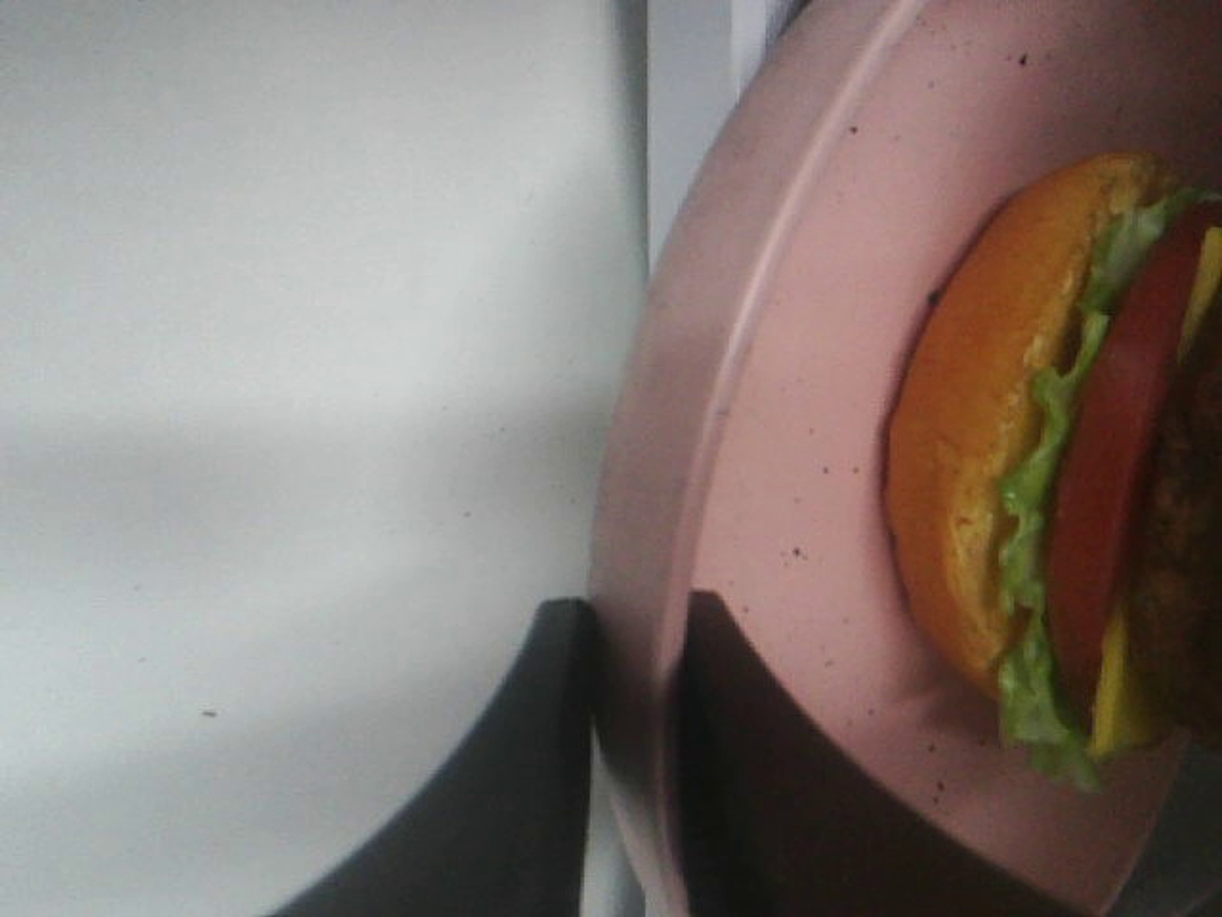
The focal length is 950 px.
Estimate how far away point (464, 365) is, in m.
0.202
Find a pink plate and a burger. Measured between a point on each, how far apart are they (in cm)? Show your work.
Pink plate: pixel (898, 115), depth: about 14.2 cm
Burger: pixel (1054, 486), depth: about 15.4 cm
Difference in the image plane: about 6.2 cm
Depth difference = 15.4 - 14.2 = 1.2 cm
Straight-line distance = sqrt(difference in the image plane^2 + depth difference^2) = sqrt(6.2^2 + 1.2^2) = 6.3 cm
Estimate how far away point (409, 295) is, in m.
0.193
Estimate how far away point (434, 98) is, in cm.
19.1
